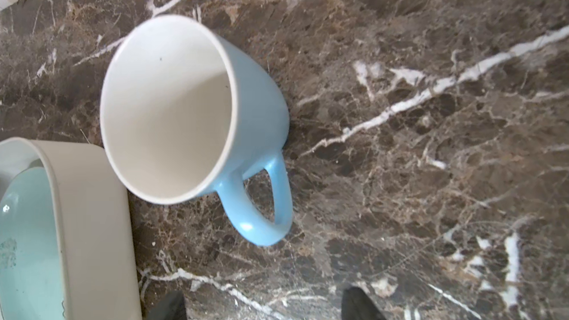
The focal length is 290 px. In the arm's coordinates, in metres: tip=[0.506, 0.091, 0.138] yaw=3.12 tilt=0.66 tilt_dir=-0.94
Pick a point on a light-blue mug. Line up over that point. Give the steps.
Light-blue mug: pixel (183, 71)
Spot straight below the gripper: (335, 223)
Offset right in the image ≈ -0.077 m
Offset up in the image ≈ 0.093 m
Image right, in the arm's axes = (cos(yaw), sin(yaw)) = (cos(3.12), sin(3.12)) = (-1.000, 0.022)
Image up, in the arm's axes = (-sin(yaw), cos(yaw)) = (-0.022, -1.000)
Move = offset right × image right + offset up × image up = -0.077 × (-1.000, 0.022) + 0.093 × (-0.022, -1.000) = (0.075, -0.095) m
Goal = tip + move = (0.506, 0.091) + (0.075, -0.095) = (0.581, -0.004) m
Distance to move = √(0.075² + (-0.095)²) = 0.121 m
Lined up already (within 0.02 m)? 0.121 ≥ 0.02, so no
